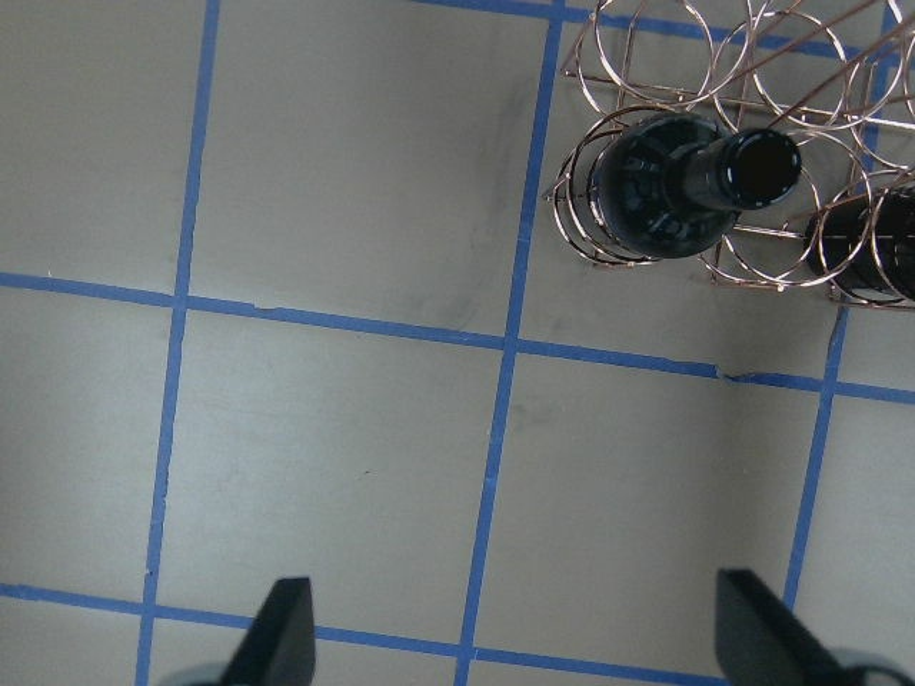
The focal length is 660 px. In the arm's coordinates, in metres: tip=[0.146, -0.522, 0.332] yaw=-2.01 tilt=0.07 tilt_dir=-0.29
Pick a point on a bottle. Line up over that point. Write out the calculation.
Bottle: at (672, 186)
Spot straight below the gripper: (483, 410)
Gap right in the picture ~ 0.081 m
Gap up in the picture ~ 0.123 m
Picture right, in the arm's axes = (cos(yaw), sin(yaw)) = (cos(-2.01), sin(-2.01)) = (-0.425, -0.905)
Picture up, in the arm's axes = (-sin(yaw), cos(yaw)) = (0.905, -0.425)
Move = gap right * picture right + gap up * picture up = 0.081 * (-0.425, -0.905) + 0.123 * (0.905, -0.425) = (0.077, -0.126) m
Goal = tip + move = (0.146, -0.522) + (0.077, -0.126) = (0.223, -0.648) m
Length of the move = sqrt(0.077**2 + (-0.126)**2) = 0.148 m
Already lined up (within 0.02 m)? 0.148 >= 0.02, so no
